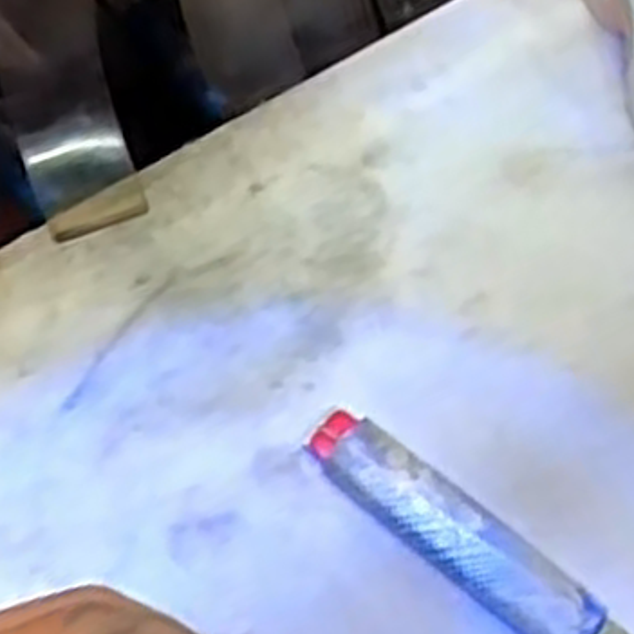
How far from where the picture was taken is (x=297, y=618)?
18.53 inches

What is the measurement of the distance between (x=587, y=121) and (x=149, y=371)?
229 millimetres

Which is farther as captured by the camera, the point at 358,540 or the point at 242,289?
the point at 242,289

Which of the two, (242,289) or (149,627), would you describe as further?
(242,289)

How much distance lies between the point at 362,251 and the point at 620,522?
0.15 meters

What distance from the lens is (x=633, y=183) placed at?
0.57 metres

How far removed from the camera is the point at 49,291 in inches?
20.94

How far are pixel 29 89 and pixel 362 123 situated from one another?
146 mm

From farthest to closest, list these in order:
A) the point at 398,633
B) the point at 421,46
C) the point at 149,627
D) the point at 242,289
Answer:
the point at 421,46 > the point at 242,289 > the point at 398,633 > the point at 149,627

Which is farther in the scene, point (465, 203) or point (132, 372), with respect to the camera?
point (465, 203)

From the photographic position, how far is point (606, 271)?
0.55 meters

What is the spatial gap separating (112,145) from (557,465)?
230 millimetres

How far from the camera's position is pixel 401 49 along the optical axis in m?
0.61

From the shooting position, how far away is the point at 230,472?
49.8 cm

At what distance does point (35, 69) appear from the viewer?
54.2 centimetres

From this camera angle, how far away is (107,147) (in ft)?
1.84

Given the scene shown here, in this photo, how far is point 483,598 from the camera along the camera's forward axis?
47.9 centimetres

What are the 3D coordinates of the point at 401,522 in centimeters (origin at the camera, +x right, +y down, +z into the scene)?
(3.1, 7.6, 48.8)

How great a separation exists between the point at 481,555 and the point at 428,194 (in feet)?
0.55

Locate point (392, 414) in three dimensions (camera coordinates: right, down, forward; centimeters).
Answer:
(3.0, 3.8, 51.5)

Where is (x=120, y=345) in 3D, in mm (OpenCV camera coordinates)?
(-78, 11, 524)

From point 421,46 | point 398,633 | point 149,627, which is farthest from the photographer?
point 421,46

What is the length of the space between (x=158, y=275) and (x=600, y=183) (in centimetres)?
19.9
